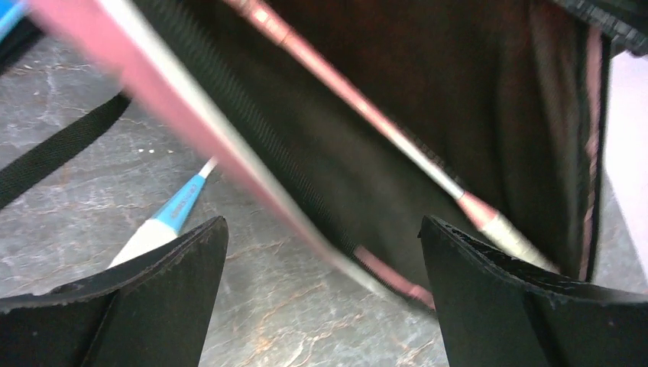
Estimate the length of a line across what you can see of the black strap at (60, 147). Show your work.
Real size ≈ 2.1 cm
Edges: (52, 136), (69, 159)
Size in pixels = sqrt((69 - 52)^2 + (159 - 136)^2) = 29 px
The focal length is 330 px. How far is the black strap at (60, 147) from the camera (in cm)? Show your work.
Depth = focal length * real size / size in pixels = 330 * 2.1 / 29 = 23.9 cm
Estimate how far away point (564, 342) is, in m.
0.060
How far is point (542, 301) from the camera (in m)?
0.066
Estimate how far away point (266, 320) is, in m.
0.259
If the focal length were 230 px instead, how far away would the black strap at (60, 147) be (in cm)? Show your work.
Depth = focal length * real size / size in pixels = 230 * 2.1 / 29 = 16.7 cm
